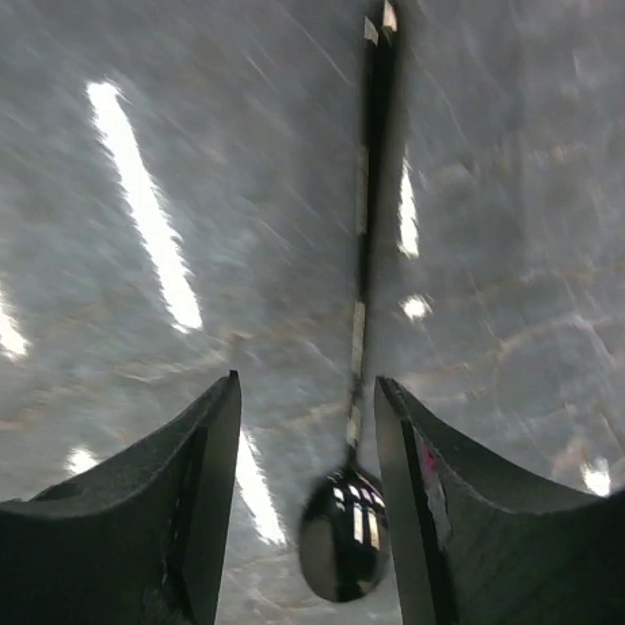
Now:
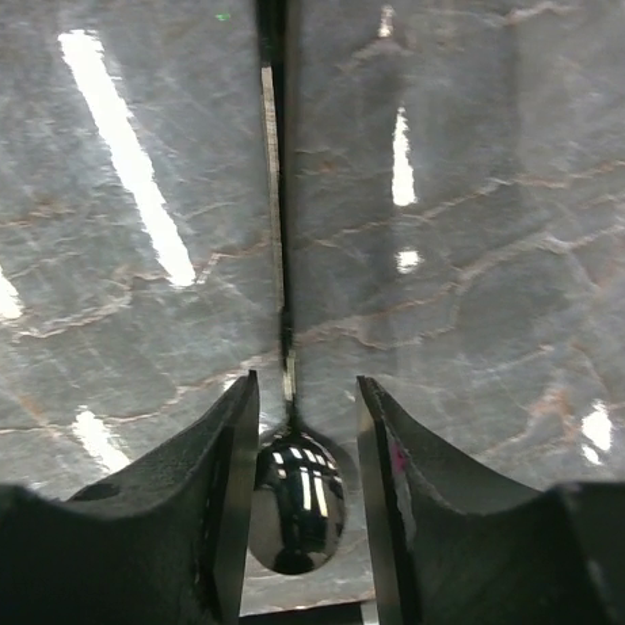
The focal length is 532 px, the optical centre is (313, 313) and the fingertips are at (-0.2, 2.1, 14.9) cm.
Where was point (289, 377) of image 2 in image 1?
[352, 424]
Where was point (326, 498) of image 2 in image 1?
[378, 532]
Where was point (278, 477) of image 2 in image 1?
[335, 510]
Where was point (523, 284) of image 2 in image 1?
[553, 353]
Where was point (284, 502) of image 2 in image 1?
[339, 533]
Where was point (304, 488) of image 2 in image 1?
[356, 521]
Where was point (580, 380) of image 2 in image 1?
[598, 435]
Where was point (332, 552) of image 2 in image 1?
[380, 579]
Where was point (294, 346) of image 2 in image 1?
[361, 398]
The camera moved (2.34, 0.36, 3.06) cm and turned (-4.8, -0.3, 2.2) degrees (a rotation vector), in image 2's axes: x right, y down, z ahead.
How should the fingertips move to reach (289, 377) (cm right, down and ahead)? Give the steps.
Match in image 1: (352, 424)
Lens distortion: small
Corrected for the turn = (352, 424) rotated by (4.8, 0.3, -2.2) degrees = (358, 377)
Shift in x = 358 - 289 = 69 px
Pixels from centre = 358 - 313 = 45 px
Depth = (focal length * move right - pixels from centre * move ahead) / shift = (532 * 2.34 - 45 * 3.06) / 69 = (1244.88 - 137.7) / 69 = 1107.18 / 69 = 16.0 cm
Right of the camera = (x - centre x) * depth / focal length = (289 - 313) * 16.0 / 532 = -0.7 cm
Down from the camera = (y - centre y) * depth / focal length = (377 - 313) * 16.0 / 532 = 1.9 cm
Offset = (right, down, depth) - fingertips = (-0.7, 1.9, 16.0) - (-0.2, 2.1, 14.9) = (-0.5, -0.2, 1.1) cm
If I closed now, would that point be between the fingertips? maybe
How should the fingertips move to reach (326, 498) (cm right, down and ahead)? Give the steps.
Match in image 1: (378, 532)
Lens distortion: small
Corrected for the turn = (378, 532) rotated by (4.8, 0.3, -2.2) degrees = (386, 479)
Shift in x = 386 - 326 = 60 px
Pixels from centre = 386 - 313 = 73 px
Depth = (focal length * move right - pixels from centre * move ahead) / shift = (532 * 2.34 - 73 * 3.06) / 60 = (1244.88 - 223.38) / 60 = 1021.5 / 60 = 17.0 cm
Right of the camera = (x - centre x) * depth / focal length = (326 - 313) * 17.0 / 532 = 0.4 cm
Down from the camera = (y - centre y) * depth / focal length = (498 - 313) * 17.0 / 532 = 5.9 cm
Offset = (right, down, depth) - fingertips = (0.4, 5.9, 17.0) - (-0.2, 2.1, 14.9) = (0.6, 3.8, 2.1) cm
If I closed now, would that point be between the fingertips? no
